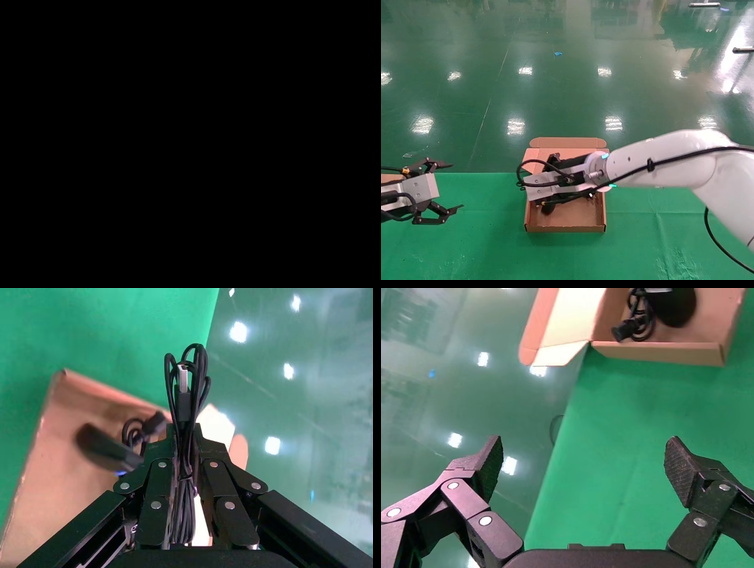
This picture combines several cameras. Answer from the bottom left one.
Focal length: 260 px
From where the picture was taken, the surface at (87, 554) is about 8 cm away.
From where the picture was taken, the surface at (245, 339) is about 54 cm away.
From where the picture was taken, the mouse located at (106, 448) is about 31 cm away.
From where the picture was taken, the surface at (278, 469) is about 63 cm away.
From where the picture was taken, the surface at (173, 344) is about 41 cm away.
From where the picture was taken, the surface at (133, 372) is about 36 cm away.
